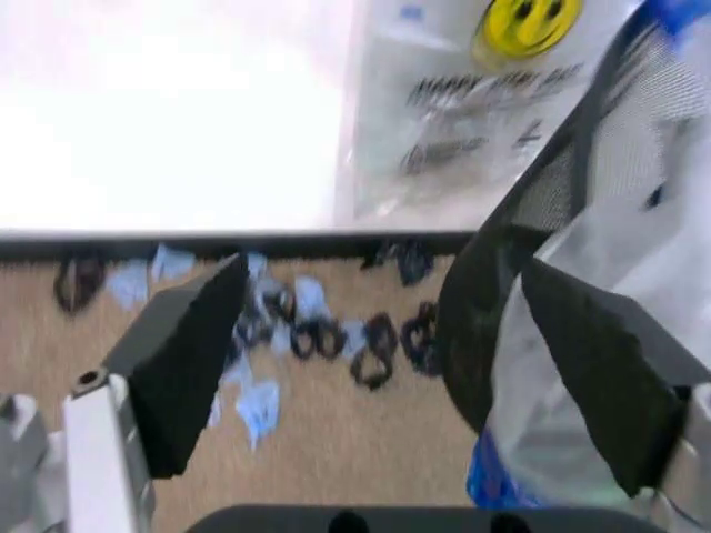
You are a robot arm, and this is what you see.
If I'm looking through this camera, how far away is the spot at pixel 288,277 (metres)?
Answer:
0.584 m
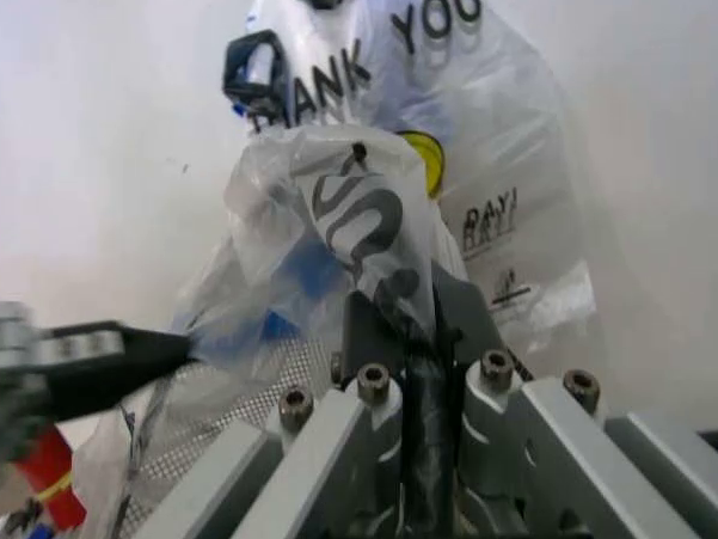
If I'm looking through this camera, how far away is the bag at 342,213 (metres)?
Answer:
0.112 m
